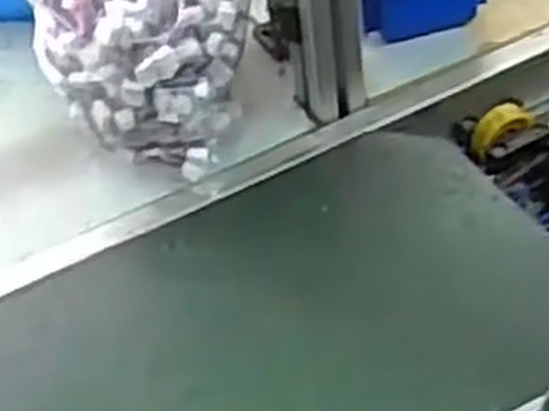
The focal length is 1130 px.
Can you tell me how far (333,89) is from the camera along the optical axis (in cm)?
77.7

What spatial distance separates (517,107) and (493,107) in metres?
0.017

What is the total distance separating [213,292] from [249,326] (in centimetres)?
3.8

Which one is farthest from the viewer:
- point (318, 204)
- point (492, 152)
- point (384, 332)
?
point (492, 152)

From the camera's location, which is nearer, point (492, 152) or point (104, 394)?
point (104, 394)

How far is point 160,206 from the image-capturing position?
748 millimetres

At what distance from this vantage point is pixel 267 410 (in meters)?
0.619

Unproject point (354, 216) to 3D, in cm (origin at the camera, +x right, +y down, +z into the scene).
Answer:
(5.0, 0.7, 70.6)

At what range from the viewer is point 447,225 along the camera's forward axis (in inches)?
27.08

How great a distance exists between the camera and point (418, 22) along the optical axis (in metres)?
0.834

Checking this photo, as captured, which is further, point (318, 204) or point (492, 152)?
point (492, 152)

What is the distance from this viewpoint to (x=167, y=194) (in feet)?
2.468

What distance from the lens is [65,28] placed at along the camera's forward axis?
0.730 meters

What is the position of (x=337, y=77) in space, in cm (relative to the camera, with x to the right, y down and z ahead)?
(4.3, -8.9, 77.4)

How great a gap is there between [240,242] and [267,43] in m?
0.187

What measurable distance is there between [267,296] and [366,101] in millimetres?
187

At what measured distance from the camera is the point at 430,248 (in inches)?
26.50

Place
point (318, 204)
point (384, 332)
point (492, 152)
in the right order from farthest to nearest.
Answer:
point (492, 152) → point (318, 204) → point (384, 332)

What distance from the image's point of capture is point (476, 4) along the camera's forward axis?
0.839m

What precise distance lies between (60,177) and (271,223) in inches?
6.29

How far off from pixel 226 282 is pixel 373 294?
0.093 metres

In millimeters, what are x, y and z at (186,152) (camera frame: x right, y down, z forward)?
(-59, -36, 757)

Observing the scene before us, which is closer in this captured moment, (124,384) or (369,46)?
(124,384)
